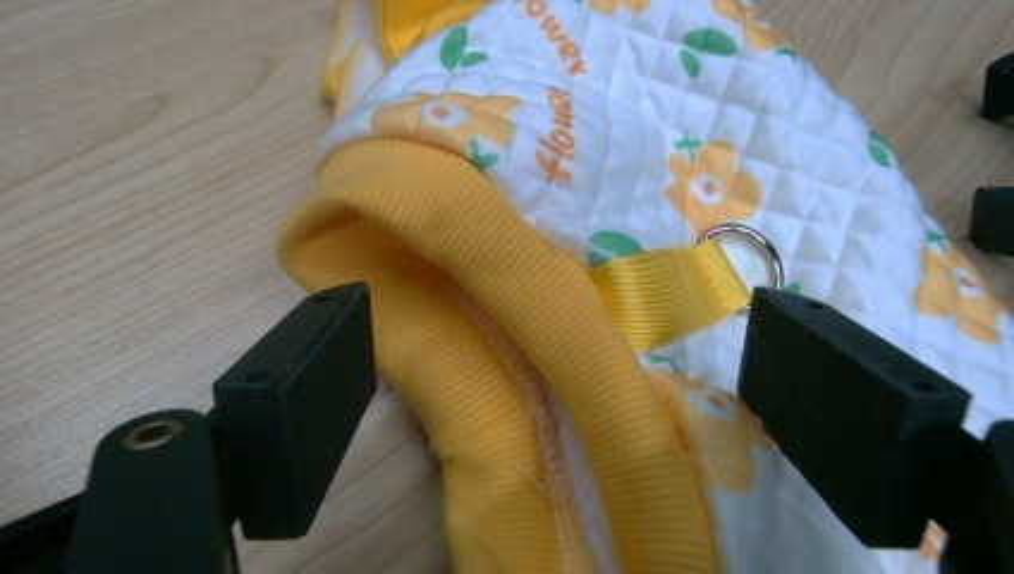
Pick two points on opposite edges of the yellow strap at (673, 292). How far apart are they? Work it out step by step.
Physical size ≈ 2.0 cm
Opposite edges: (654, 249), (692, 334)
Size in pixels = √((692 - 654)² + (334 - 249)²) = 93 px
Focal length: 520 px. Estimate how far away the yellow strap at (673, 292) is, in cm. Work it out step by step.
Distance from the camera = focal length × physical size / size in pixels = 520 × 2.0 / 93 = 11.2 cm
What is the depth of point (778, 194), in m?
0.139
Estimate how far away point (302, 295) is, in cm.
13.1
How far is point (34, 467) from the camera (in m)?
0.106
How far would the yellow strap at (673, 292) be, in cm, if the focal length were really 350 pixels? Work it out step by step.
Distance from the camera = focal length × physical size / size in pixels = 350 × 2.0 / 93 = 7.5 cm
